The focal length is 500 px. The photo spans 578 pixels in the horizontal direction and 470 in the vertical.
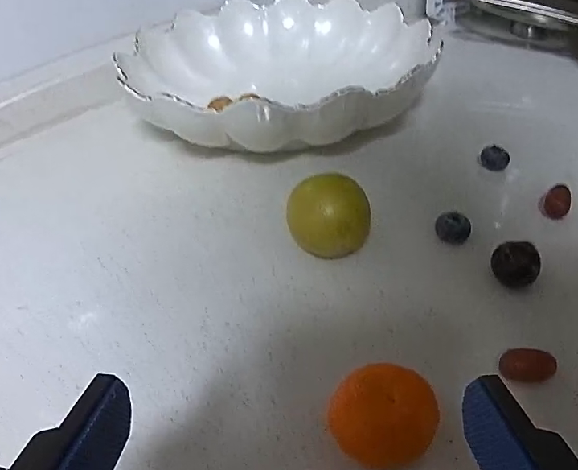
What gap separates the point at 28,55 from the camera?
0.43 metres

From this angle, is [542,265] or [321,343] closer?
[321,343]

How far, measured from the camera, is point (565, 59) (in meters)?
0.53

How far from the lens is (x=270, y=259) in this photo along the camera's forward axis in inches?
11.77

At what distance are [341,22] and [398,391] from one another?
425 millimetres

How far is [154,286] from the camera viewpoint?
28.8cm

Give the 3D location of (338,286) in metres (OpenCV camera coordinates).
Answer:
(0.028, 0.029, 0.278)

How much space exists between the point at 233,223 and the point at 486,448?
0.825ft

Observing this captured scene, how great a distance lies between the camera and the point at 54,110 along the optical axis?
1.538 ft

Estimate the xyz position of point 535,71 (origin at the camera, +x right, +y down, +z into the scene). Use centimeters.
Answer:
(28.6, -19.3, 50.3)

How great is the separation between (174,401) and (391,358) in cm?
11.0

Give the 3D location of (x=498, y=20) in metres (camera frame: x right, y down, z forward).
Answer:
(0.313, -0.325, 0.648)

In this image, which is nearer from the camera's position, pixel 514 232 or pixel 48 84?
pixel 514 232

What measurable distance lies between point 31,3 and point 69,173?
0.625ft

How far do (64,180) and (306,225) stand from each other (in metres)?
0.23

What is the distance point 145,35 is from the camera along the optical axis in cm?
44.7

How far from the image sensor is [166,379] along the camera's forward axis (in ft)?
0.78

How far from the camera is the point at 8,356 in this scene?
253 millimetres

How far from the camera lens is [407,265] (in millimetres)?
286

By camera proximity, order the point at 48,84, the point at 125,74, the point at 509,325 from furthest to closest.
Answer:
the point at 48,84 > the point at 125,74 > the point at 509,325

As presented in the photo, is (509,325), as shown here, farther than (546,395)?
Yes

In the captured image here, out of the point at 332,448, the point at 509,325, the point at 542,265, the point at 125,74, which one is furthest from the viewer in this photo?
the point at 125,74

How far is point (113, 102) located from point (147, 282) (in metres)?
0.28
